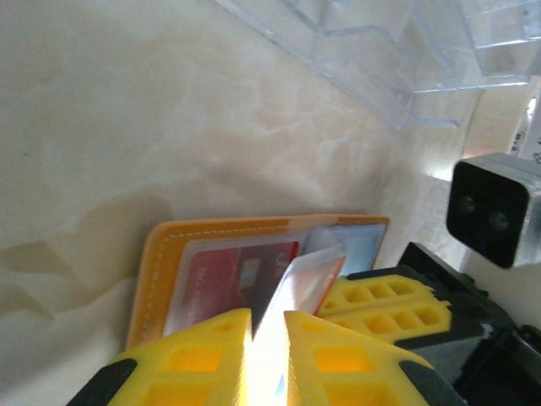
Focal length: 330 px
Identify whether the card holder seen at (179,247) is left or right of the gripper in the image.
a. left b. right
a.

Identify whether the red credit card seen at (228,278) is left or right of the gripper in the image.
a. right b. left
b.

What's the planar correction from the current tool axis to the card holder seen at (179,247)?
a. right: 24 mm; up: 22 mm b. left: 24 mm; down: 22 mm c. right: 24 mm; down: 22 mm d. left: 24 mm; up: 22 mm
d.

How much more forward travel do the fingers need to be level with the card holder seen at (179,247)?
7 mm

